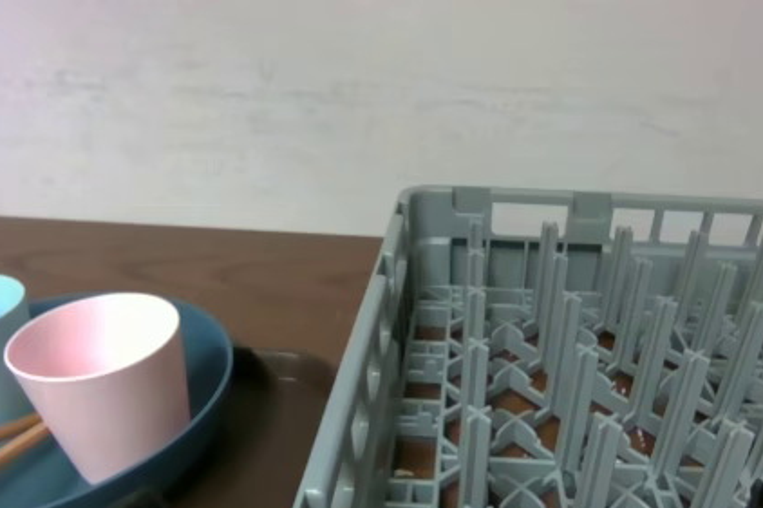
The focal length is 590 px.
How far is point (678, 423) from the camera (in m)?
0.31
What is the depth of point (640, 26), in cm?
49.5
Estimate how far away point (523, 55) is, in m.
0.51
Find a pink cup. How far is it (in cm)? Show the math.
Location: (96, 353)
Edges: (69, 304), (163, 445)
Apparent span = √((163 − 69)² + (445 − 304)²) = 169 px
True span ≈ 8.9 cm
Distance from the camera = focal length × true span ÷ apparent span = 590 × 8.9 ÷ 169 = 31.1 cm
